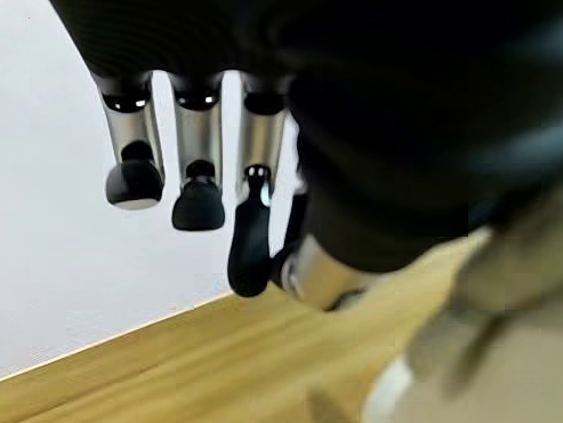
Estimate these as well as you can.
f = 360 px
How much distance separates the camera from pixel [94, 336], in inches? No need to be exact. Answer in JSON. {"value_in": 5}
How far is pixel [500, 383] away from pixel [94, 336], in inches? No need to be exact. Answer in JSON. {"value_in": 5}
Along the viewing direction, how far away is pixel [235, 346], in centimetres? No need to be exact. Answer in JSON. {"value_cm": 11}
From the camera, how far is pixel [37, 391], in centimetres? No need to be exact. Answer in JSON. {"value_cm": 10}
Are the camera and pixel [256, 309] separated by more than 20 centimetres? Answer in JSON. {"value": false}
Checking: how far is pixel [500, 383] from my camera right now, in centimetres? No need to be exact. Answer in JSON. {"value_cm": 8}
